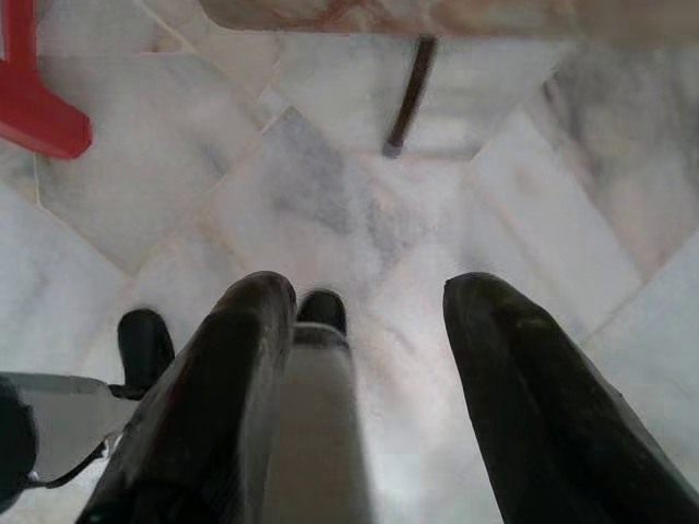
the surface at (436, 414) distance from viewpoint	0.657 m
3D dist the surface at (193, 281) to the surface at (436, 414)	0.411 m
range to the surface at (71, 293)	0.641 m
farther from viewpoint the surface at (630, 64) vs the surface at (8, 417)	the surface at (630, 64)
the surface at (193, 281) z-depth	0.645 m
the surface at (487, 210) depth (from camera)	0.653 m
